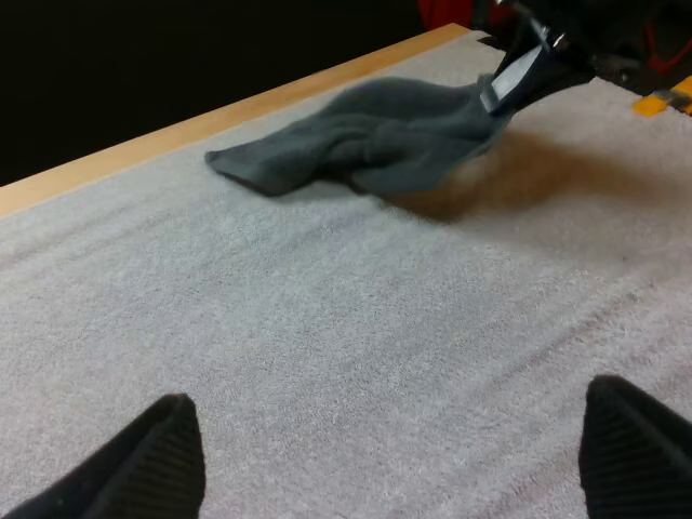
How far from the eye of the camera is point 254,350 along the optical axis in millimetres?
485

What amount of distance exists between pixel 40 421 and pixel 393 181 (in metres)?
0.34

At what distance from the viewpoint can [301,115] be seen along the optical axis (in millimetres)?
743

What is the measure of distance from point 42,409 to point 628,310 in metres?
0.42

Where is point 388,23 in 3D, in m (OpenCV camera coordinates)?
(0.041, -0.362, 0.966)

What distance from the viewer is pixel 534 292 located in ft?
1.68

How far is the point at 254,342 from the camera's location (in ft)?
1.61

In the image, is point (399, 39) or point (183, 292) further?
point (399, 39)

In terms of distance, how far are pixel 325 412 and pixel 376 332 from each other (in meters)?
0.08

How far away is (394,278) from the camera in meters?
0.53

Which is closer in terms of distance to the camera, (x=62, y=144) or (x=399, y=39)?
(x=62, y=144)

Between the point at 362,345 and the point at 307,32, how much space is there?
1.926 ft

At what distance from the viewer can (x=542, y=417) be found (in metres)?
0.43

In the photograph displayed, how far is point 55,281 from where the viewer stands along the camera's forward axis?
552mm

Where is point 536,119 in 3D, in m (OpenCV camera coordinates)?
(0.189, -0.163, 0.709)

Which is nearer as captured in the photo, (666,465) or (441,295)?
(666,465)

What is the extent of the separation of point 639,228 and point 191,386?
387 mm

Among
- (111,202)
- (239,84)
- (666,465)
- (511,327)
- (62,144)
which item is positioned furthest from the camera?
(239,84)

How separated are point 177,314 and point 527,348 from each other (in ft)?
0.88

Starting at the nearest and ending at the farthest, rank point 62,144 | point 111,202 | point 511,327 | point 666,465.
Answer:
1. point 666,465
2. point 511,327
3. point 111,202
4. point 62,144

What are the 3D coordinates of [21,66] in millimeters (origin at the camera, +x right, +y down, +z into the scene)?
(-404, -244, 789)

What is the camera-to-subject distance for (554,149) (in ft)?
2.18

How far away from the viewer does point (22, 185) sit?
26.03 inches
